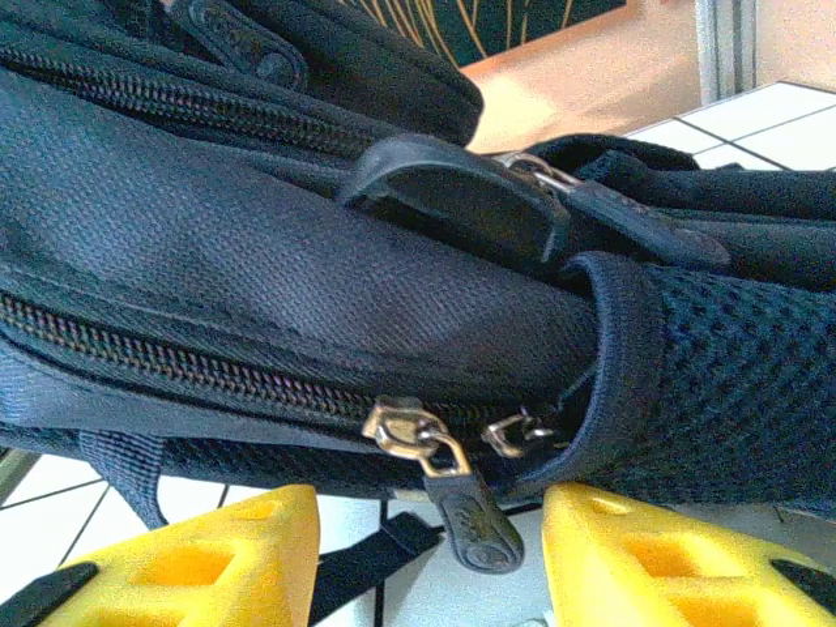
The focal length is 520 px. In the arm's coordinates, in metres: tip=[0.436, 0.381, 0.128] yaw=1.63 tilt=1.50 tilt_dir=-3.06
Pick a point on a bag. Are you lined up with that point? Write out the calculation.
Bag: pixel (216, 323)
Going straight down, the gripper lands at: (429, 509)
Offset right in the picture: about -0.019 m
Offset up in the picture: about 0.003 m
Picture right, in the arm's axes = (cos(yaw), sin(yaw)) = (cos(1.63), sin(1.63)) = (-0.059, 0.998)
Picture up, in the arm's axes = (-sin(yaw), cos(yaw)) = (-0.998, -0.059)
Move = offset right * picture right + offset up * picture up = -0.019 * (-0.059, 0.998) + 0.003 * (-0.998, -0.059) = (-0.002, -0.019) m
Target = tip + move = (0.436, 0.381) + (-0.002, -0.019) = (0.434, 0.362) m
Distance to move = sqrt((-0.002)^2 + (-0.019)^2) = 0.019 m
Lined up (within 0.02 m)? 0.019 < 0.02, so yes
